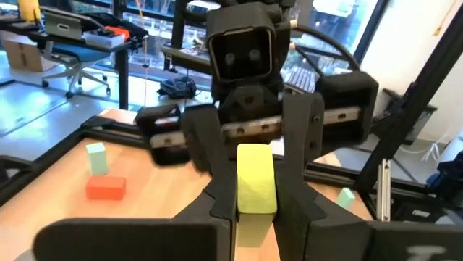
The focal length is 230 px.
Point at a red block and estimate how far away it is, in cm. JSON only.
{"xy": [105, 188], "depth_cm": 42.2}
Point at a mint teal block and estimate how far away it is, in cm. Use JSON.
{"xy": [95, 148], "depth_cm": 45.6}
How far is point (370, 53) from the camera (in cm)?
293.2
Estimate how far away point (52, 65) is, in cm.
279.7
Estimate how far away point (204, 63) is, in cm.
92.8
